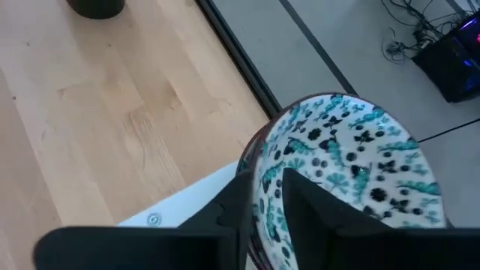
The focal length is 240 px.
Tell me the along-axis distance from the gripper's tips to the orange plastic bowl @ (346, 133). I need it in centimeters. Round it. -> I don't see the orange plastic bowl anywhere in the frame.
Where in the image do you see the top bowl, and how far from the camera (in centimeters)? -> (352, 157), 17 centimeters
